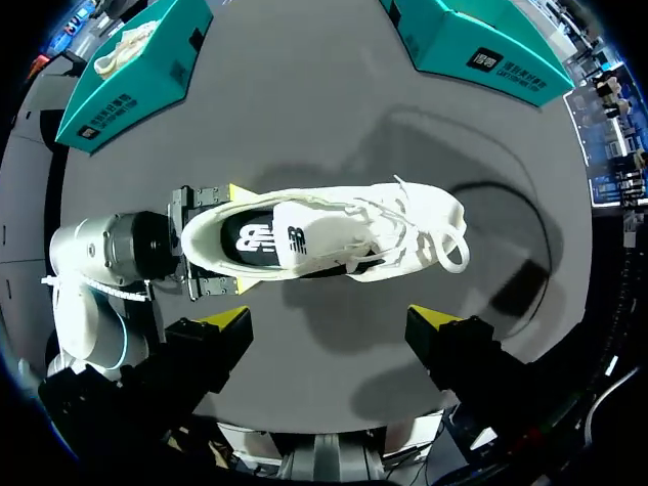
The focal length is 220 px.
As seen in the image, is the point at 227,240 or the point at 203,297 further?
the point at 203,297

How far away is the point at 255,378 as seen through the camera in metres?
0.277

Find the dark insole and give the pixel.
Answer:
[269, 240]

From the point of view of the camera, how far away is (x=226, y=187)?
0.716ft

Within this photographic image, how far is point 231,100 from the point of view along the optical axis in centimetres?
25.8

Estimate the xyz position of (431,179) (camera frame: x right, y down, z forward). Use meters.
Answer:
(0.144, -0.084, 0.258)

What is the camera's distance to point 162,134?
263mm

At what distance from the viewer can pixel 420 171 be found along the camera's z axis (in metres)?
0.257

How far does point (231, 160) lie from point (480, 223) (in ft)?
1.204

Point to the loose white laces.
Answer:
(447, 244)

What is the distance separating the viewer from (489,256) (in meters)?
0.260

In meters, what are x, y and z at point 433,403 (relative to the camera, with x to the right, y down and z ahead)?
(0.194, 0.295, 0.275)

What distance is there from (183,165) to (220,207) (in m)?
0.181

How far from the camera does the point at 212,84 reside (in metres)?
0.257

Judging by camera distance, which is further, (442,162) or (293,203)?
(442,162)

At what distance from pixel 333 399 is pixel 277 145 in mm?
382

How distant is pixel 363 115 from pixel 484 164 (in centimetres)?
20.3

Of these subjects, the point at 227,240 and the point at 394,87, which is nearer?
the point at 227,240

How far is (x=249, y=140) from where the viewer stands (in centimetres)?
26.1
